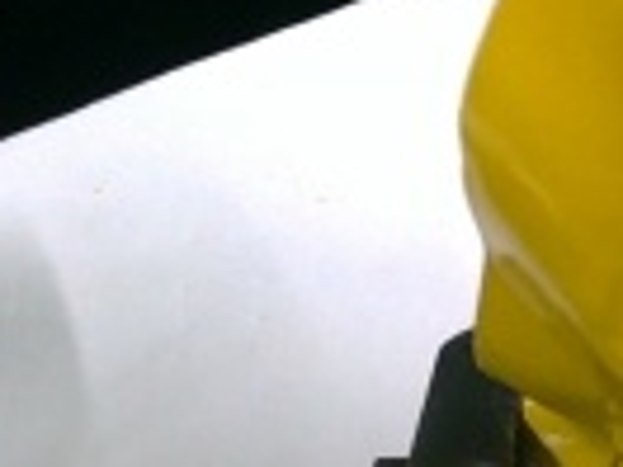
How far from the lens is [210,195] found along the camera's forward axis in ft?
1.210

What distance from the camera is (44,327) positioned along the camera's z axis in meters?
0.344

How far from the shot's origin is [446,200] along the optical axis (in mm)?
333

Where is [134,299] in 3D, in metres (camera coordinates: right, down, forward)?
(-0.052, 0.021, 0.341)

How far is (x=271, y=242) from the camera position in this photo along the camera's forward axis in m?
0.342

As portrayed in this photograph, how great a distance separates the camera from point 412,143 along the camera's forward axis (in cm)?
36.0

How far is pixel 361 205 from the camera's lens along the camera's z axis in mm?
344

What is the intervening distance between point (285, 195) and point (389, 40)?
90 mm

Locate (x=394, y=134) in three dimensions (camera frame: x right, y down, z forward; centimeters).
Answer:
(3.0, -3.4, 36.5)

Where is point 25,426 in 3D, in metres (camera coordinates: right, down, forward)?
(-0.079, 0.056, 0.315)

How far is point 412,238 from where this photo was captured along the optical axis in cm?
32.5

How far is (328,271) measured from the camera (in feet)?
1.065

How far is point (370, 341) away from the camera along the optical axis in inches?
11.73
